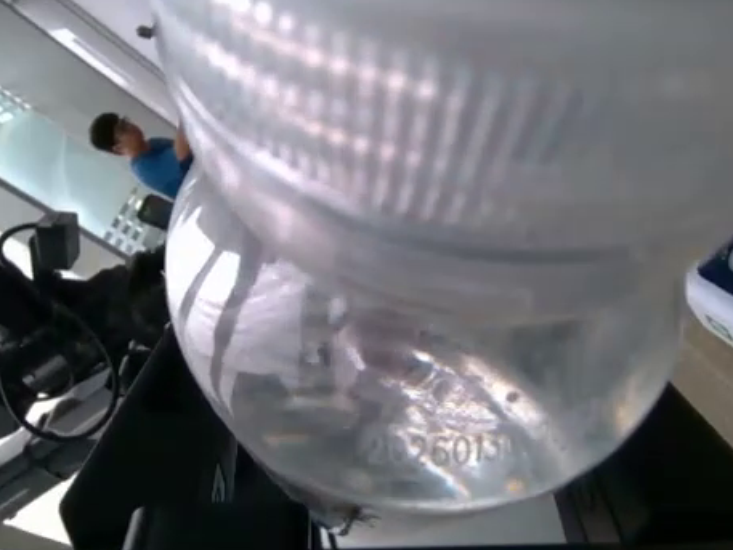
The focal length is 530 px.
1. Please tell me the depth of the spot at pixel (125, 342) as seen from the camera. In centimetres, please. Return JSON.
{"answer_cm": 44.1}
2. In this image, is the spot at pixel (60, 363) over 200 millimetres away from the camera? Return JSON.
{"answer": true}
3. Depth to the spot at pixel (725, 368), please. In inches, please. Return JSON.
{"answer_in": 14.0}
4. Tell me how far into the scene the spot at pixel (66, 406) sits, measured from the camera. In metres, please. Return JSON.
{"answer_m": 0.457}
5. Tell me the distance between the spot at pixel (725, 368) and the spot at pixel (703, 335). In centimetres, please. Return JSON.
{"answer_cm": 2.9}
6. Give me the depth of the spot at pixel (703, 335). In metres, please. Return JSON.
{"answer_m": 0.379}
